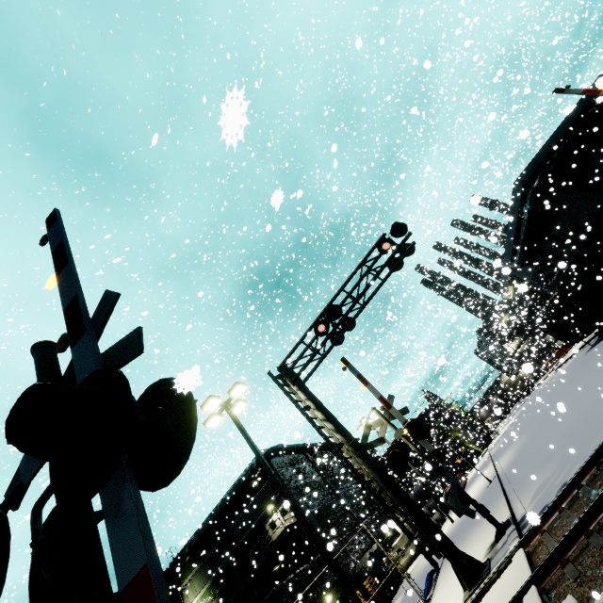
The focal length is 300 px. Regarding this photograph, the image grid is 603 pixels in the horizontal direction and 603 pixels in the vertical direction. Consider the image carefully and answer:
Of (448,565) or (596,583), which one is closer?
(596,583)

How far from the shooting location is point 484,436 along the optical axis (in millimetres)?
60562

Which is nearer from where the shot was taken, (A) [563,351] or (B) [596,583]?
(B) [596,583]

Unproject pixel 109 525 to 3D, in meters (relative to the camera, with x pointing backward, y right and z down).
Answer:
(-1.76, -1.12, 1.31)

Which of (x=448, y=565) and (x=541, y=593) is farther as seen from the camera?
(x=448, y=565)

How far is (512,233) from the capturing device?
3005 centimetres

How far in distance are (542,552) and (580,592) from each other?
233cm

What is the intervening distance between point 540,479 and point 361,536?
24765mm

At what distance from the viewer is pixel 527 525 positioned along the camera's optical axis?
8.50 metres

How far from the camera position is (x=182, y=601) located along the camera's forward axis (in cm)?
2823

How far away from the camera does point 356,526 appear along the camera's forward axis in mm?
30406

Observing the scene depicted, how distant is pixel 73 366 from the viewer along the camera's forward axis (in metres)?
2.59

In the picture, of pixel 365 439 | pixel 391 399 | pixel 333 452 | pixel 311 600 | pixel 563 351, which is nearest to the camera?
pixel 365 439

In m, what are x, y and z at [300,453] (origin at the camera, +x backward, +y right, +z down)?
(-33.12, -0.16, 16.72)

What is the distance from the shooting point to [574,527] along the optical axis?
5223 millimetres

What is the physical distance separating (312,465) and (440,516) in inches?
539

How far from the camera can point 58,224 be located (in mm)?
4062

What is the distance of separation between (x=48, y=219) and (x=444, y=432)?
2754 inches

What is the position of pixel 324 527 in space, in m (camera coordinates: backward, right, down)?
(-26.77, 2.05, 20.03)

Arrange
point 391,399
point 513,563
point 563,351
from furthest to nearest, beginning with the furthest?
point 563,351 > point 391,399 > point 513,563

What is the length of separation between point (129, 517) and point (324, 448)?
40.1 meters

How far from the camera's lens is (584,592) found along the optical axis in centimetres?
446

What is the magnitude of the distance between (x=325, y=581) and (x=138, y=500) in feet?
89.8
